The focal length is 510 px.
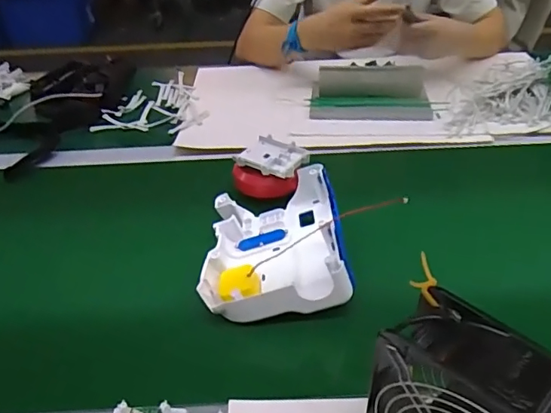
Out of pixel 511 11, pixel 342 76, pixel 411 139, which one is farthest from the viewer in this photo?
pixel 511 11

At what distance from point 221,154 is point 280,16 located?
0.407 m

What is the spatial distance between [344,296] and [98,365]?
24.26 inches

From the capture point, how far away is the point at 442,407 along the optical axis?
291mm

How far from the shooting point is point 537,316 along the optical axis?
42.65 inches

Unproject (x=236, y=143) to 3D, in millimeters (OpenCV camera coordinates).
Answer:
(-59, -95, 770)

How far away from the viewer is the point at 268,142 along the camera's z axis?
664 mm

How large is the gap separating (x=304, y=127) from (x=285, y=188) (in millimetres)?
204

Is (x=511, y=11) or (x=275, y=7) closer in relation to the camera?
(x=275, y=7)

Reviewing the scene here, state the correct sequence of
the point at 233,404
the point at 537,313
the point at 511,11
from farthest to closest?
the point at 511,11
the point at 537,313
the point at 233,404

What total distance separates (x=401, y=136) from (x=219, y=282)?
0.398 m

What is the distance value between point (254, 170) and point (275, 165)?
3.0cm

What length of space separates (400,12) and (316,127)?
227mm

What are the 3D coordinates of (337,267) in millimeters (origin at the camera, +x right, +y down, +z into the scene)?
(56, 55, 462)

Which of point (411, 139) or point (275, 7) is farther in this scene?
point (275, 7)

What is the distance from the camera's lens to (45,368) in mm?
935

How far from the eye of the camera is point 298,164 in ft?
2.061

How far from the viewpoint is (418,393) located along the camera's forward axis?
11.79 inches

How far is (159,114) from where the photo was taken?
2.767 ft

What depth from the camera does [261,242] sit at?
0.570 meters

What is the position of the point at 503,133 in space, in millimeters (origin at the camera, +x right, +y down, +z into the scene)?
(344, -111, 762)

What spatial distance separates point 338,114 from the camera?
32.52 inches

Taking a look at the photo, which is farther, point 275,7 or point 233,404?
point 275,7
